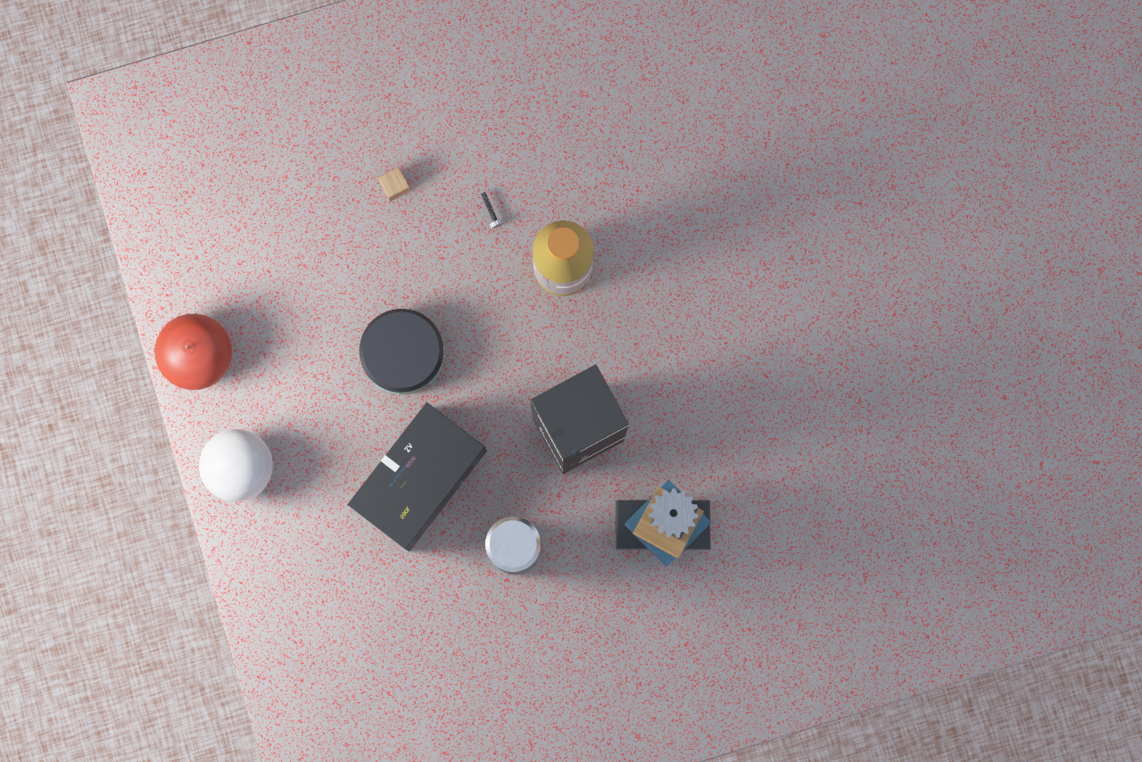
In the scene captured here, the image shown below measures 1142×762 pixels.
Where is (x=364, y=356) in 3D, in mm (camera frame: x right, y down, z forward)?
(-207, -25, 2390)

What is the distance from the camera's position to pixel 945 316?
2.432m

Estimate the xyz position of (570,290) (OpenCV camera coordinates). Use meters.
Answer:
(0.000, -0.091, 2.396)

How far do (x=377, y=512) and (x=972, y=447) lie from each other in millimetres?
605

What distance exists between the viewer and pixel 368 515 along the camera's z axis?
7.698 feet

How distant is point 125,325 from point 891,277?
112.7 centimetres

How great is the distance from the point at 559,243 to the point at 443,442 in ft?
0.775

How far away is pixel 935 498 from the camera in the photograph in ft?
7.916

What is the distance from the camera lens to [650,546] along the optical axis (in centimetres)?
232.1

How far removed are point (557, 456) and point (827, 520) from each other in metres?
0.301

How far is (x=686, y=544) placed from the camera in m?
2.321

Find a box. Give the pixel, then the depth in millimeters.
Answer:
(417,476), 2351 millimeters

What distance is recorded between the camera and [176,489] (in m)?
3.079

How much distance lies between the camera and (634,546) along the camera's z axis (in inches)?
93.70

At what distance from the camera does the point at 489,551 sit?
2.273m

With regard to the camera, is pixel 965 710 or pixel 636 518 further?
pixel 965 710

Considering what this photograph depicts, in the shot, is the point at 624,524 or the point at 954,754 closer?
the point at 624,524
